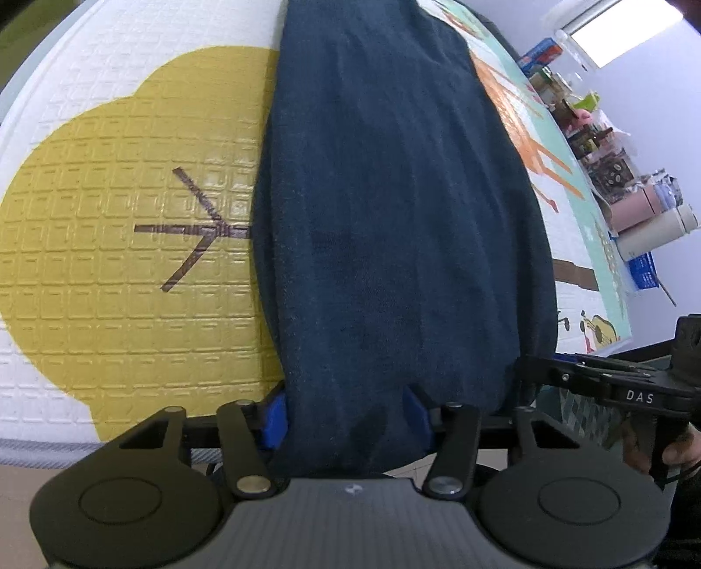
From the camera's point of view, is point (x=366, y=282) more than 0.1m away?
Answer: Yes
